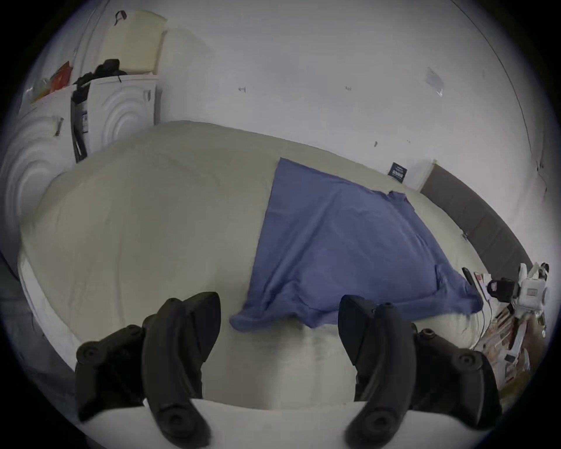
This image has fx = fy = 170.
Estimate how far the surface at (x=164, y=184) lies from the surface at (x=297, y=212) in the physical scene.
That's roughly 29.1 centimeters.

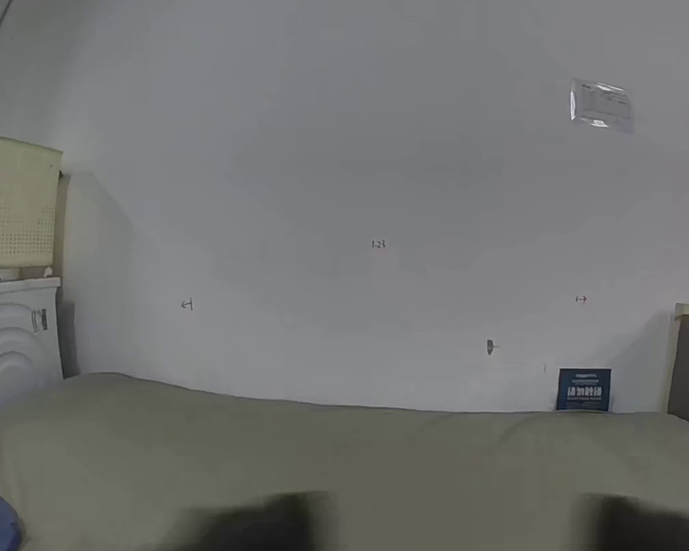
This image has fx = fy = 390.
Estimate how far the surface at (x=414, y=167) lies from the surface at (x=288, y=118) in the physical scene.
That's roughly 43.2 centimeters.

